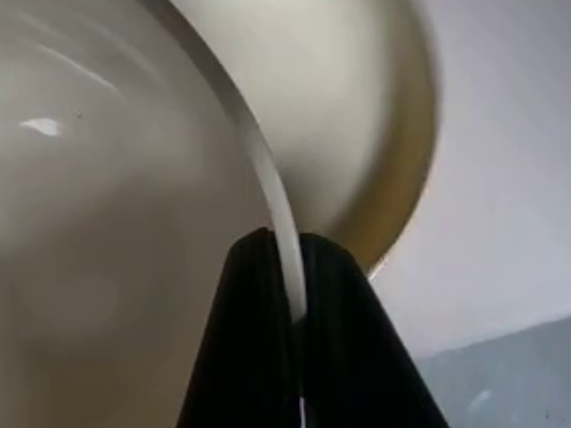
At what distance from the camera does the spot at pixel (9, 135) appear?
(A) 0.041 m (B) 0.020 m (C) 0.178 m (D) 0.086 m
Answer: C
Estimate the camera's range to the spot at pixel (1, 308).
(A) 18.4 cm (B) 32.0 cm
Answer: A
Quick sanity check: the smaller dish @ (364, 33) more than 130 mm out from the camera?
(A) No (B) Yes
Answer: B
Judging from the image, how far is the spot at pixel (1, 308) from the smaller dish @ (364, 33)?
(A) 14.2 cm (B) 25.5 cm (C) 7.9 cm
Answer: A
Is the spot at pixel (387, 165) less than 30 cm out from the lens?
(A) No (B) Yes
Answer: B
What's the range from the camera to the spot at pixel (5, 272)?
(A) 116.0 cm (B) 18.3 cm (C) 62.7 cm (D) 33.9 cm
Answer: B
